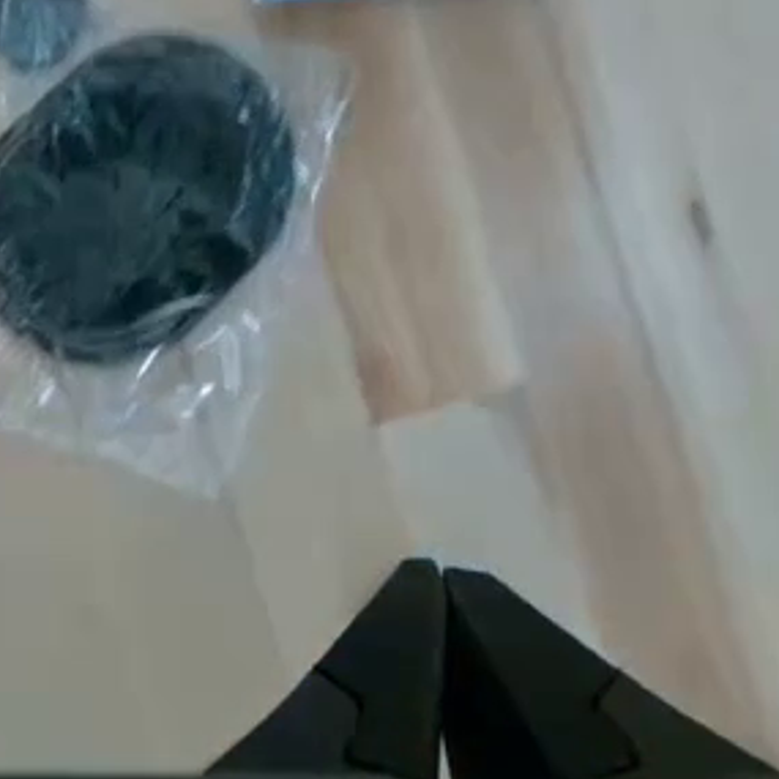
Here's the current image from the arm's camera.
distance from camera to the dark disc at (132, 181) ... 10 inches
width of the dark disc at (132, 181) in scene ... 4 inches
